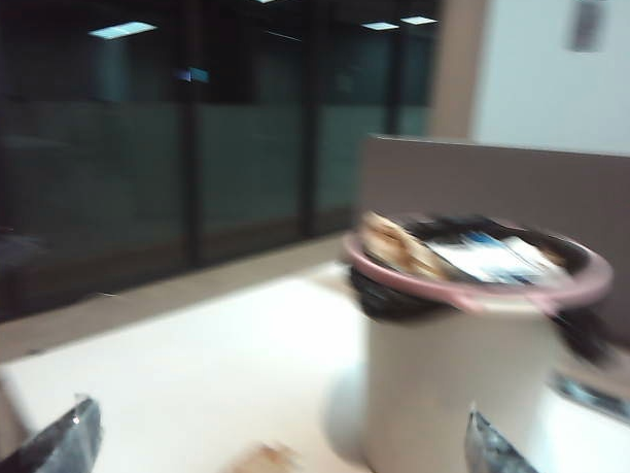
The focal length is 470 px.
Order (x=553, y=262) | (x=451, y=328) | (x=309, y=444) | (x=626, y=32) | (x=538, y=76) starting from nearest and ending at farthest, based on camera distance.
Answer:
(x=451, y=328) < (x=553, y=262) < (x=309, y=444) < (x=626, y=32) < (x=538, y=76)

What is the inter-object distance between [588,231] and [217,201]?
9.551ft

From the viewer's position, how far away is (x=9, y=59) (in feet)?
7.780

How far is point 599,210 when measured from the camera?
0.699 metres

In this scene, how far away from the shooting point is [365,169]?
3.375 feet

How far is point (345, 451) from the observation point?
56.4cm

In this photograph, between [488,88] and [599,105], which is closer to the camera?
[599,105]

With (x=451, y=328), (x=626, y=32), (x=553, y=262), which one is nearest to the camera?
(x=451, y=328)

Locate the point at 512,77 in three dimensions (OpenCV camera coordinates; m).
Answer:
(0.795, -0.640, 1.876)

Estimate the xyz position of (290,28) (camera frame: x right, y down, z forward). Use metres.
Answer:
(-0.175, -1.514, 3.406)

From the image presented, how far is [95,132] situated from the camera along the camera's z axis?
274.3 cm

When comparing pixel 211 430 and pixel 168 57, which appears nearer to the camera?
pixel 211 430

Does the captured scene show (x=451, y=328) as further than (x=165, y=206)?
No

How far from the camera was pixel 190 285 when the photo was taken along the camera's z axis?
3.058 metres

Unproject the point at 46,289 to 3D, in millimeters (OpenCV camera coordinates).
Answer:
(-1555, 304, 2765)

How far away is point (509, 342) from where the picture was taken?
0.396 metres

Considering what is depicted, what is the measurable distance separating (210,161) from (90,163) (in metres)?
0.776

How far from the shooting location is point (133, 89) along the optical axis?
9.215 feet

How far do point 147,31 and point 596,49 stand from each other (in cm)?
234.9

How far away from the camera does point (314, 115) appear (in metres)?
3.711

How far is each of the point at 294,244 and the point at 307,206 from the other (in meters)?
0.338

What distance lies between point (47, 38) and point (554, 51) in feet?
7.962

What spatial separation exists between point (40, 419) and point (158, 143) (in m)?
2.601
